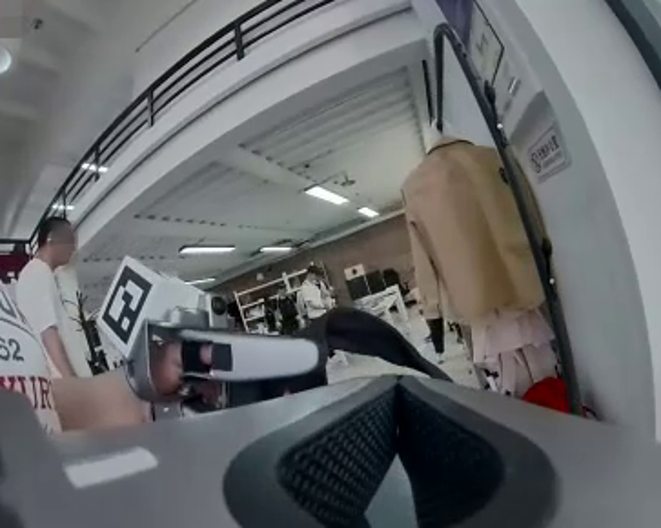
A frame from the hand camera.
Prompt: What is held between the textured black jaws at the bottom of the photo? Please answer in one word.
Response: Nothing

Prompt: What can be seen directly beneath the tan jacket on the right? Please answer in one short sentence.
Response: A pale pink garment is beneath the tan jacket.

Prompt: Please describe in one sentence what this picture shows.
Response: The picture shows a large indoor space with an upper railing, seen past a gripper's black jaws, with people and a device bearing a black-and-white square marker on the left and clothing hanging on the right.

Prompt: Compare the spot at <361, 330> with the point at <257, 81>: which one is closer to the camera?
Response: spot at <361, 330>

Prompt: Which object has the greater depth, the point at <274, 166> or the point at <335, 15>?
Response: point at <274, 166>

